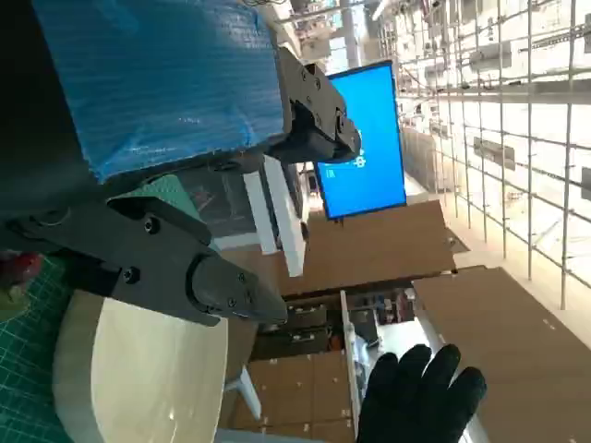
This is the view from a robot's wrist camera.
Q1. Please report how much more distance separates the camera from the spot at 336,178 than from the spot at 35,413. Use a full sentence.
A1. Taking the spot at 35,413 as the reference, the spot at 336,178 is farther away by 1.311 m.

Q2. What's farther from the viewpoint: the plate at 139,370 or the spot at 55,336? Use a full sentence.
A2. Between the plate at 139,370 and the spot at 55,336, the more distant from the lens is the plate at 139,370.

Q3. Could you estimate how far the spot at 168,340 is from the camera? Use a full sentence.
A3. The camera's distance to the spot at 168,340 comes out to 0.422 m.

Q4. Give me the depth of the spot at 23,389. Use a full sentence.
A4. Measured from the camera, the spot at 23,389 is 0.233 m away.

Q5. Which is further off, the spot at 110,341 or the spot at 94,348? Use a full sentence.
A5. Depth comparison of the spot at 110,341 and the spot at 94,348: the farther is the spot at 110,341.

Q6. In three-dimensional space, how far apart are the plate at 139,370 and the spot at 168,340? Use a full sentence.
A6. The distance separating the plate at 139,370 and the spot at 168,340 is roughly 0.066 m.

